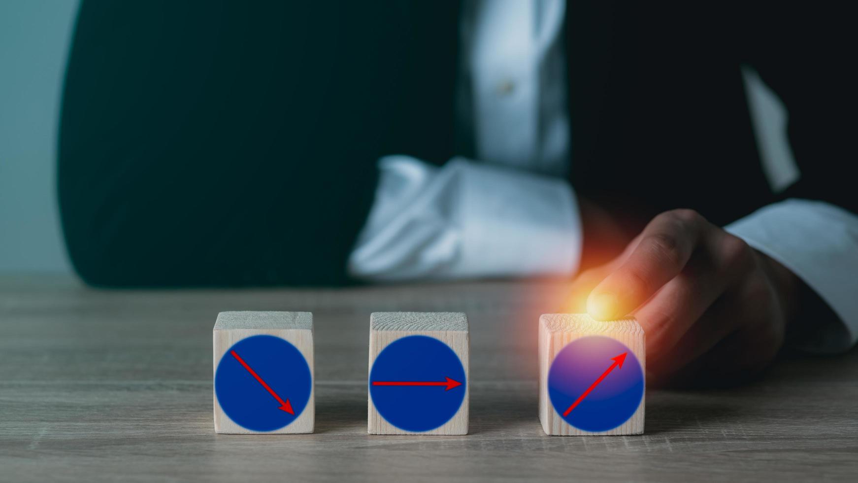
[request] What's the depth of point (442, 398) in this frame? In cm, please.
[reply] 39.7 centimeters
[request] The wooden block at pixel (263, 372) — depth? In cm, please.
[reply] 39.7 centimeters
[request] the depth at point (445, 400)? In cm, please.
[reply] 39.7 centimeters
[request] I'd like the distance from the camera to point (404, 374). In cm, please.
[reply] 39.6 centimeters
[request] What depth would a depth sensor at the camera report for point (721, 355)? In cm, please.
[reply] 44.9 centimeters
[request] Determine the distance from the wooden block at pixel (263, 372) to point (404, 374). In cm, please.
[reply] 4.8 centimeters
